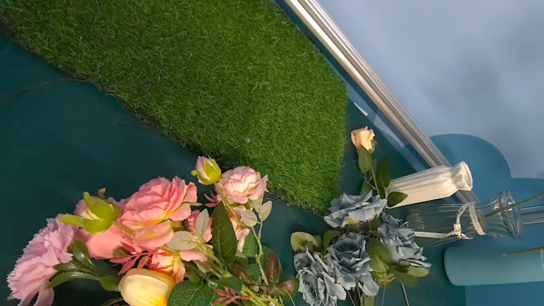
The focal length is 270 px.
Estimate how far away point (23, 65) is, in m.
0.26
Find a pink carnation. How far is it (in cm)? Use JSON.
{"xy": [44, 253], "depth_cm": 20.8}
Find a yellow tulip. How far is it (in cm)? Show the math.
Position in the image: (147, 286)
Edge pixels: (122, 279), (167, 298)
Size in pixels = √((167 - 122)² + (298 - 279)²) = 49 px
Real size ≈ 4.0 cm
Distance from the camera = focal length · real size / size in pixels = 270 · 4.0 / 49 = 22.0 cm
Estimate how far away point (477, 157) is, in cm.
68.3
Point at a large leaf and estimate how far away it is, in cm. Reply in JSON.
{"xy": [192, 294], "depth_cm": 24.3}
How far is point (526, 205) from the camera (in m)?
0.75
